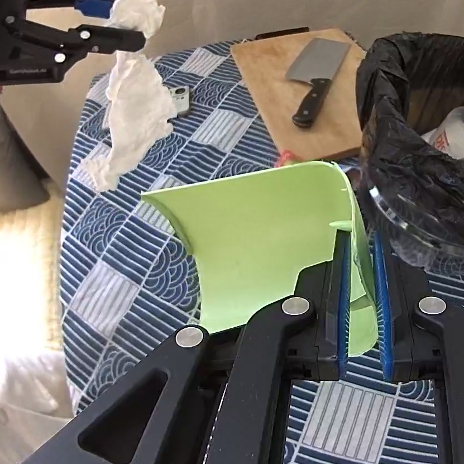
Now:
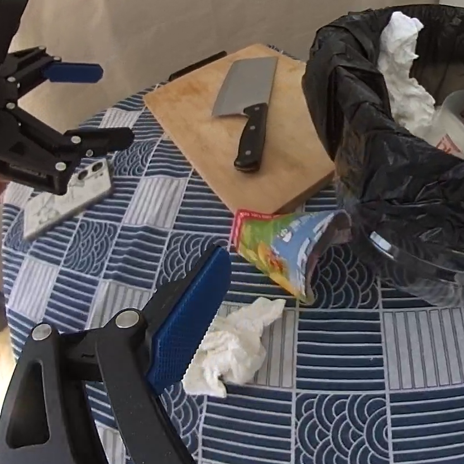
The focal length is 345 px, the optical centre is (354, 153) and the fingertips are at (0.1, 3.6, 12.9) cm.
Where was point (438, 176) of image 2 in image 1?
[414, 151]
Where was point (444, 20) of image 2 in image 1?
out of view
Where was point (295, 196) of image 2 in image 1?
[332, 153]
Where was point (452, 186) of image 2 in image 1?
[421, 160]
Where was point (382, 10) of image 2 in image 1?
[429, 35]
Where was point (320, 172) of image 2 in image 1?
[355, 143]
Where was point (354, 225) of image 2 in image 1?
[363, 182]
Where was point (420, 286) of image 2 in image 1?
[399, 241]
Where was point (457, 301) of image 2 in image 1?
[422, 262]
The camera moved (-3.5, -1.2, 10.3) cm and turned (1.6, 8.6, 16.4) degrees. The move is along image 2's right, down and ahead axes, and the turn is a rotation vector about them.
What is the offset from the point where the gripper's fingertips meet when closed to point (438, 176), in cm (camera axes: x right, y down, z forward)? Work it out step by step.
Same point in image 1: (414, 151)
Lens distortion: small
With the camera's turn undone = (414, 151) rotated by (-1.6, -8.6, -16.4) degrees = (361, 151)
Shift in x = 361 - 438 = -77 px
Pixels from centre = 361 - 354 = 7 px
Depth = (focal length · move right - pixels from centre · move ahead) / shift = (345 · (-3.5) - 7 · 10.3) / (-77) = (-1207.5 - 72.1) / (-77) = -1279.6 / (-77) = 16.6 cm
Right of the camera ≈ 4.2 cm
Down from the camera ≈ 1.1 cm
From the fingertips = (right, down, depth) - fingertips = (4.2, 1.1, 16.6) - (0.1, 3.6, 12.9) = (4.1, -2.5, 3.7) cm
Would closing now pinch that exact spot? no
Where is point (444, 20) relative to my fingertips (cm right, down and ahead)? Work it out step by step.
Same point in image 1: out of view, so can't triangulate
Depth by eye ≈ 31.5 cm
Right of the camera ≈ 9.0 cm
Down from the camera ≈ -13.2 cm
From the fingertips = (right, down, depth) - fingertips = (9.0, -13.2, 31.5) - (0.1, 3.6, 12.9) = (8.9, -16.8, 18.6) cm
Would closing now pinch that exact spot? no
